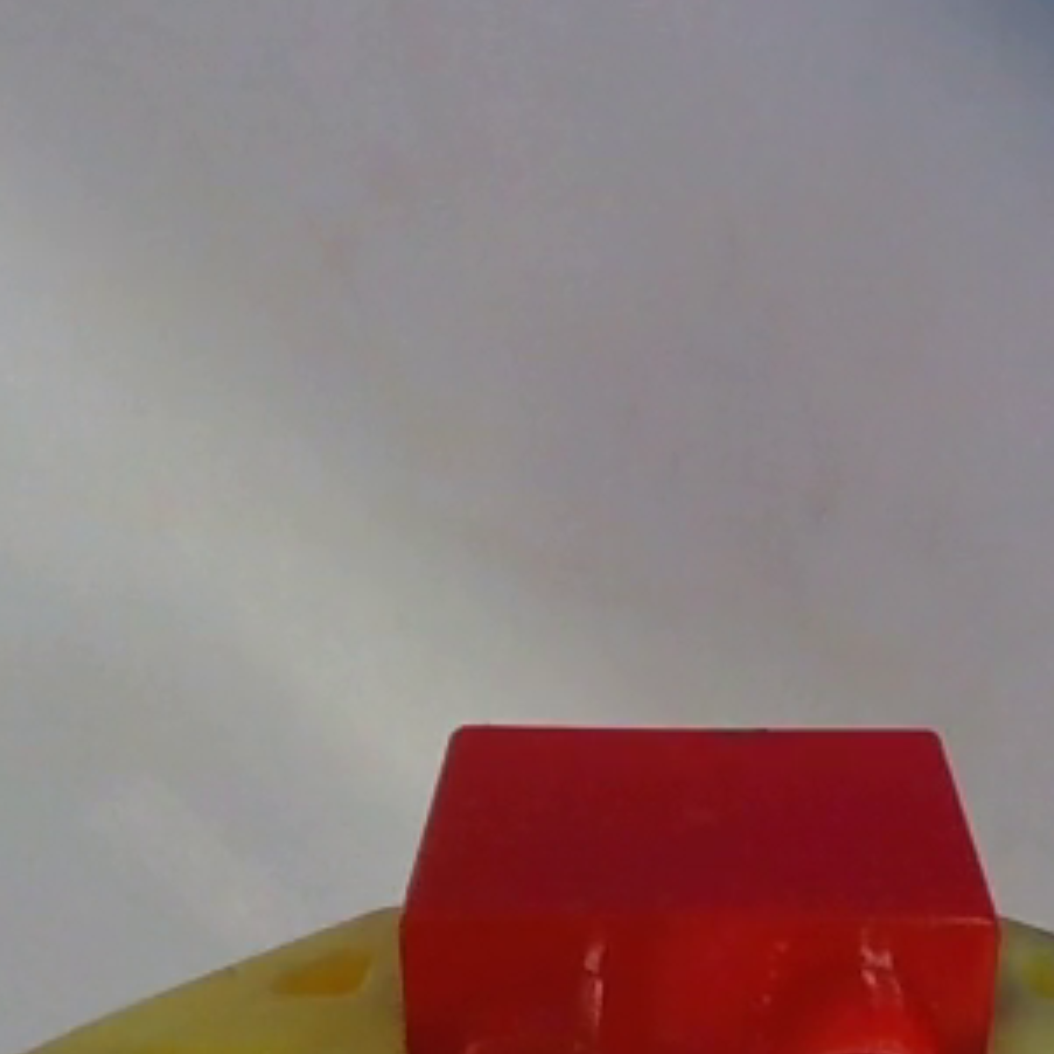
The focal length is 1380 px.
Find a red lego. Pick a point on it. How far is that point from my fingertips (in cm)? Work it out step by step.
Where the fingertips would meet: pixel (699, 986), depth ≈ 9.4 cm
Red lego: pixel (698, 957), depth ≈ 7.7 cm
Ahead = object depth − fingertip depth = 7.7 − 9.4 = -1.7 cm
Right of the fingertips ≈ 0.0 cm
Down from the fingertips ≈ -0.8 cm
Straight-line distance = √(ahead² + right² + down²) = √((-1.7)² + 0.0² + (-0.8)²) = 1.9 cm
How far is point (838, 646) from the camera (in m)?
0.189
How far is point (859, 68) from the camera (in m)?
0.181
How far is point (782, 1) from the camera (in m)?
0.180
